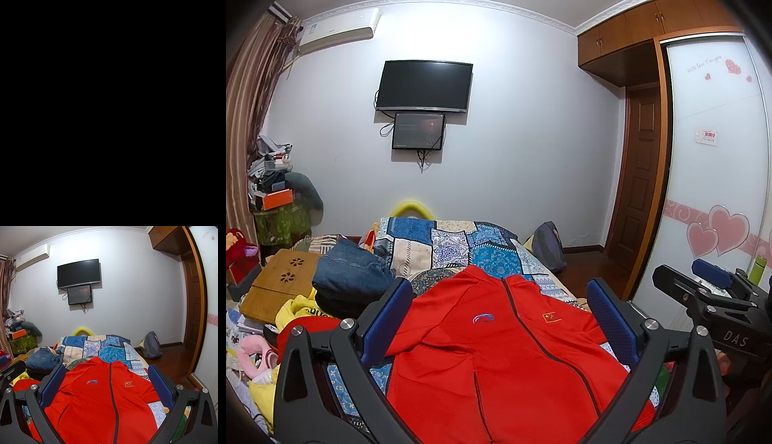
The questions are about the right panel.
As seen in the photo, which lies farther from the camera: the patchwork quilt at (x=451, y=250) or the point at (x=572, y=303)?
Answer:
That's the patchwork quilt at (x=451, y=250).
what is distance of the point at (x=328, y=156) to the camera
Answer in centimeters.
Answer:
The point at (x=328, y=156) sits about 121.4 cm away.
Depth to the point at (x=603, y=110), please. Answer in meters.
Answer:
Somewhere near 1.833 m.
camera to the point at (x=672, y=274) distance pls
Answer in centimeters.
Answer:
Somewhere near 10.7 cm.
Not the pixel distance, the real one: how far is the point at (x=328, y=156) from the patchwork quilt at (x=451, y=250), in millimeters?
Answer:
roughly 1391 mm
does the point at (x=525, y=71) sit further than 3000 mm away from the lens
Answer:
no
